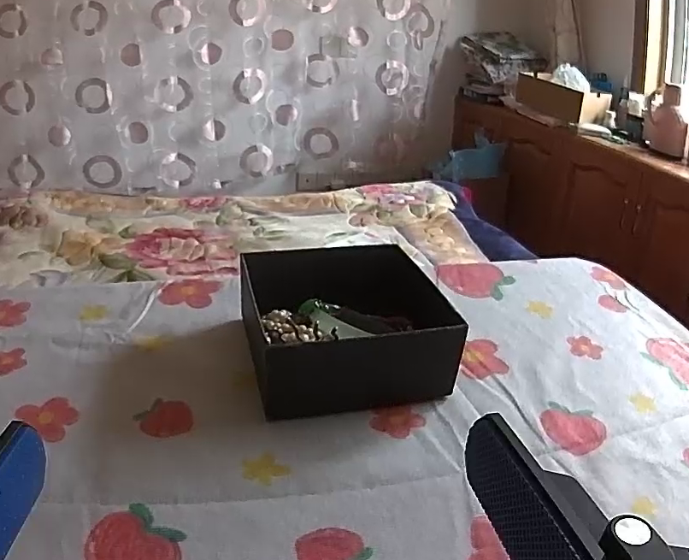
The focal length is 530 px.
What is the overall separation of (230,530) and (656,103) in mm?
1873

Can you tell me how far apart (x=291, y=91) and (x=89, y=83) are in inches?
32.73

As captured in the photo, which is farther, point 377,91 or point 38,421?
point 377,91

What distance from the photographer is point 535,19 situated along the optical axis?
7.062 feet

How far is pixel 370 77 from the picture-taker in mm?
2148

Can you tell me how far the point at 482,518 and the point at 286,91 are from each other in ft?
6.79

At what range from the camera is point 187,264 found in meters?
1.10

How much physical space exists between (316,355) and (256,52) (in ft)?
6.44

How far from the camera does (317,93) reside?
2128mm

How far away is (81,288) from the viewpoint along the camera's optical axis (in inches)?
17.02

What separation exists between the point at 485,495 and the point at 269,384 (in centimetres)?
20.4

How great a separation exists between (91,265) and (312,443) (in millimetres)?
909

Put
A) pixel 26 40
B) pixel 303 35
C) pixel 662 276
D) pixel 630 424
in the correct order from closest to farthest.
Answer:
1. pixel 630 424
2. pixel 662 276
3. pixel 26 40
4. pixel 303 35

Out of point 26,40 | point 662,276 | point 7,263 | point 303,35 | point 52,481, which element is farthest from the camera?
point 303,35

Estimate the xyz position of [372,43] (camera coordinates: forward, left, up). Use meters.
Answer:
(2.082, -0.146, 1.000)

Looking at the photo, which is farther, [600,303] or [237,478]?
[600,303]

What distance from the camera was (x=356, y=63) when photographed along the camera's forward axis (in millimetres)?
2106

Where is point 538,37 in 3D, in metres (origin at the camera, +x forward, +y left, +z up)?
(2.161, -0.949, 1.110)

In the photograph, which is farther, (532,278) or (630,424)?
(532,278)

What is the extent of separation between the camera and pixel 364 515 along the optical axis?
253mm

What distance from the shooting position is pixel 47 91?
1.75 metres

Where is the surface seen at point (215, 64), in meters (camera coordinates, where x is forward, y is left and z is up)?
(1.941, 0.494, 0.868)

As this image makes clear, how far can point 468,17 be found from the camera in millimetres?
2191
